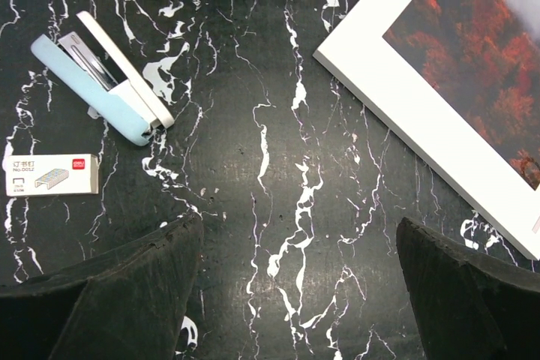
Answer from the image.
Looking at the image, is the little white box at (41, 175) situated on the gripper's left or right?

left

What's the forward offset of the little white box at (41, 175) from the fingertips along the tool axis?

3.0 in

